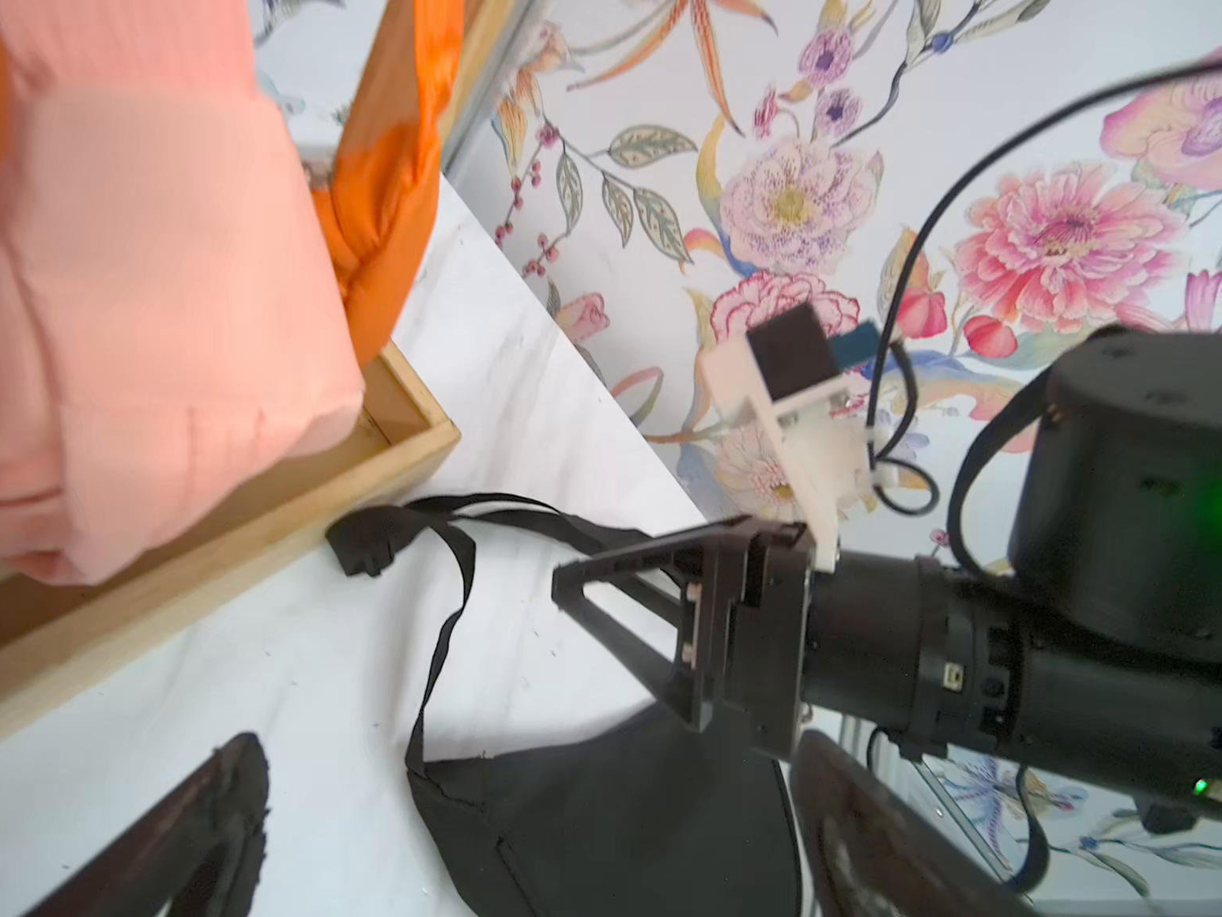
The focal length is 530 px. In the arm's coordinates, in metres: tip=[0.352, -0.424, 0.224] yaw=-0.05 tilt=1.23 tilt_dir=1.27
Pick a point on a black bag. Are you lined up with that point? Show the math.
Black bag: at (621, 838)
Spot straight below the gripper: (260, 858)
Error right in the image ≈ 0.191 m
Error up in the image ≈ 0.016 m
Image right, in the arm's axes = (cos(yaw), sin(yaw)) = (cos(-0.05), sin(-0.05)) = (0.999, -0.050)
Image up, in the arm's axes = (-sin(yaw), cos(yaw)) = (0.050, 0.999)
Move = error right * image right + error up * image up = 0.191 * (0.999, -0.050) + 0.016 * (0.050, 0.999) = (0.192, 0.006) m
New position = tip + move = (0.352, -0.424) + (0.192, 0.006) = (0.544, -0.418) m
Length of the move = sqrt(0.192^2 + 0.006^2) = 0.192 m
Lined up (within 0.02 m)? 0.192 >= 0.02, so no
